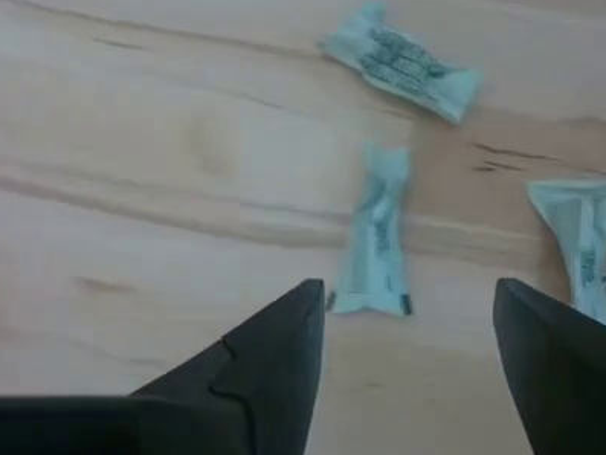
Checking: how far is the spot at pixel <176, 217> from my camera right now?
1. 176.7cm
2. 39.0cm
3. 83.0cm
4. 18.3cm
4
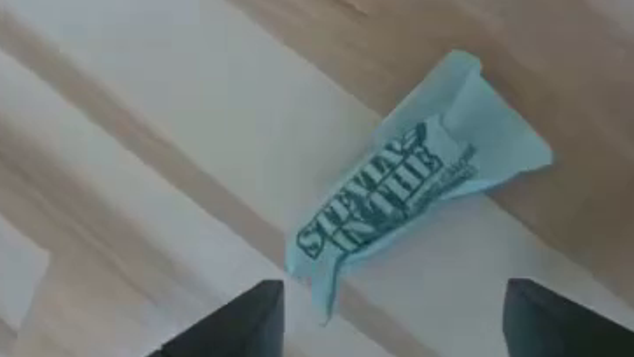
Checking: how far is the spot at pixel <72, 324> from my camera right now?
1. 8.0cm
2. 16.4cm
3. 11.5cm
2
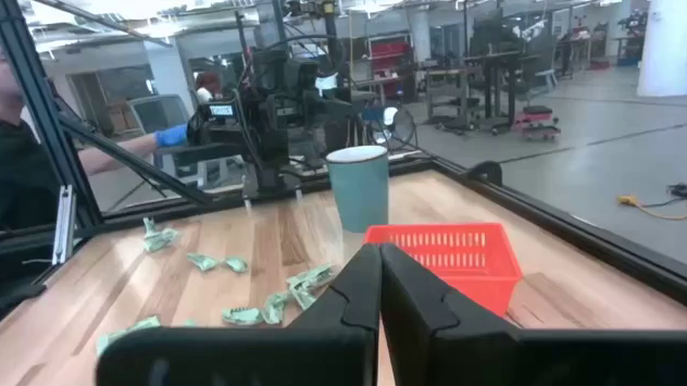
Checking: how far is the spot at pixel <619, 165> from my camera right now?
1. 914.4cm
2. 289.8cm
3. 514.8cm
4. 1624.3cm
2
